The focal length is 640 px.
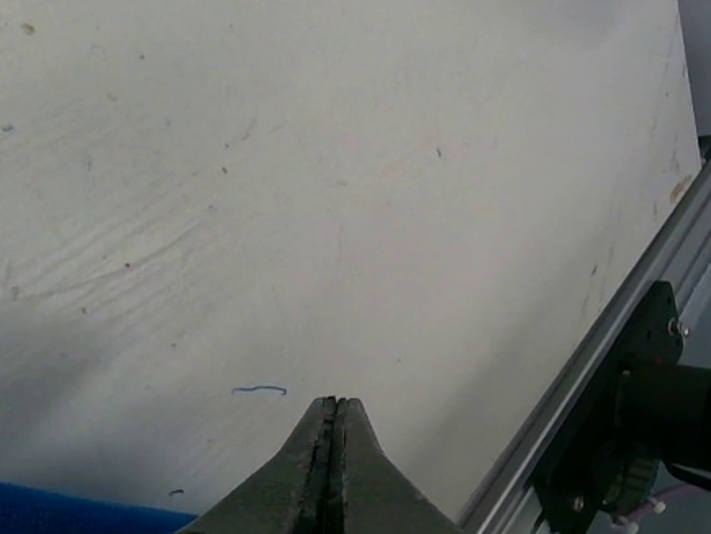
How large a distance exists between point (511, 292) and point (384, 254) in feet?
0.334

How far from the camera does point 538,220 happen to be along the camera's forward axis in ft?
1.163

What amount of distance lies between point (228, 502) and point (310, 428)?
1.28 inches

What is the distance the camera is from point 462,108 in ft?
0.996

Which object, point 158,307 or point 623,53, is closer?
point 158,307

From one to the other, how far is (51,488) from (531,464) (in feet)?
0.854

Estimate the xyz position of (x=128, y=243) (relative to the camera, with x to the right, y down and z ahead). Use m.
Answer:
(-0.069, -0.007, 0.195)

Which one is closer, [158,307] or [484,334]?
[158,307]

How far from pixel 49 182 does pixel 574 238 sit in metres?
0.299

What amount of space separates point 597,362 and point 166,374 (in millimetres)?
293

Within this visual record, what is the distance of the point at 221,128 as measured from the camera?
0.216m

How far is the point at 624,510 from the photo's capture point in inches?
16.95

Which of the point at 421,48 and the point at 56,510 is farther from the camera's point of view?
the point at 421,48

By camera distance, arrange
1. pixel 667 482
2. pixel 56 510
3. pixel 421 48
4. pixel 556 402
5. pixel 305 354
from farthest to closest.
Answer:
pixel 667 482, pixel 556 402, pixel 421 48, pixel 305 354, pixel 56 510

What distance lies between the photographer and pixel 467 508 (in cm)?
32.2

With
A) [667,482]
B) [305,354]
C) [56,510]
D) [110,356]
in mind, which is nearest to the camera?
[56,510]

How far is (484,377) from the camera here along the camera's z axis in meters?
0.326

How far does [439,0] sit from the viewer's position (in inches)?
11.39

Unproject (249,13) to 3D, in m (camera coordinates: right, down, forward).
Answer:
(-0.036, -0.086, 0.222)

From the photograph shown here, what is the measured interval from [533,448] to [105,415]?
0.249 metres

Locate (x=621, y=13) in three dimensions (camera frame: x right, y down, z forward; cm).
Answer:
(17.2, -16.3, 41.4)

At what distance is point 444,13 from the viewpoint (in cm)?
29.2

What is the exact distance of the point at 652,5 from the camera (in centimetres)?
44.5
